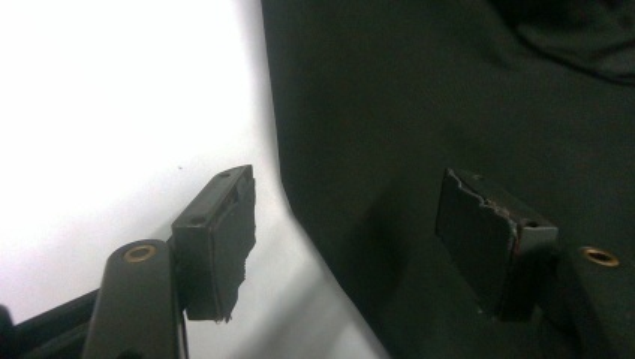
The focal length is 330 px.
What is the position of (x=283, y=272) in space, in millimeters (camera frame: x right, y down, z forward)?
(-12, 33, 116)

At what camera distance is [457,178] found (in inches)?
3.58

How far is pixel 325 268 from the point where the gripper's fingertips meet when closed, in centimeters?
2.6

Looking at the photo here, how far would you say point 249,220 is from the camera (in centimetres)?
9.0

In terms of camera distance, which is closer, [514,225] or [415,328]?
[514,225]

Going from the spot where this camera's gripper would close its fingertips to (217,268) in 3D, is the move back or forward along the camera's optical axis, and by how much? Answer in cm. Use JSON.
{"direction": "back", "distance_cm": 4.8}

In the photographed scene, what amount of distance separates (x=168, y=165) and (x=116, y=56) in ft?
0.194

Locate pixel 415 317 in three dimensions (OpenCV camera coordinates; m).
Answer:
(0.036, 0.051, 0.119)

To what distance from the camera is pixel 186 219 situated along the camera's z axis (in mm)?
66

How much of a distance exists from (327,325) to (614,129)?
0.185 m

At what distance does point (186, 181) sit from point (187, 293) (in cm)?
6.8

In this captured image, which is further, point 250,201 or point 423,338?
point 423,338

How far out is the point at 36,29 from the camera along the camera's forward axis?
140mm

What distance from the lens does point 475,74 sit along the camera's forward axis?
0.538 ft

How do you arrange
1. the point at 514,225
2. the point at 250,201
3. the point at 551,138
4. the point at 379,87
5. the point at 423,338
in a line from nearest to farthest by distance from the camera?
1. the point at 514,225
2. the point at 250,201
3. the point at 423,338
4. the point at 379,87
5. the point at 551,138

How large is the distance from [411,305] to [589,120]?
14.8 centimetres

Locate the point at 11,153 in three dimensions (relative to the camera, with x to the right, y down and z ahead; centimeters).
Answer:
(-11.2, -1.0, 11.8)

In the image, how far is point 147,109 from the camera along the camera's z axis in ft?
0.435

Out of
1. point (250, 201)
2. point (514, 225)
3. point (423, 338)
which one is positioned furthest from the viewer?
point (423, 338)

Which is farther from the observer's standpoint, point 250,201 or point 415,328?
point 415,328

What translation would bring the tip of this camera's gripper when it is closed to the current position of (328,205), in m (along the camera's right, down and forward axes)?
(-0.005, 0.002, 0.011)

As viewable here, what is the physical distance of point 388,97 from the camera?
0.471ft

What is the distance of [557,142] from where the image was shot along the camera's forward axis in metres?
0.168

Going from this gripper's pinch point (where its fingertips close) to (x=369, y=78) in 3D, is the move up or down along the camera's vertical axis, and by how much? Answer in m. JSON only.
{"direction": "up", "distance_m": 0.052}

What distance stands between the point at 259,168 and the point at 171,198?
3.5cm

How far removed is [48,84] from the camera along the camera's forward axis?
0.429 feet

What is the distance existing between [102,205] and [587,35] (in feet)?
0.835
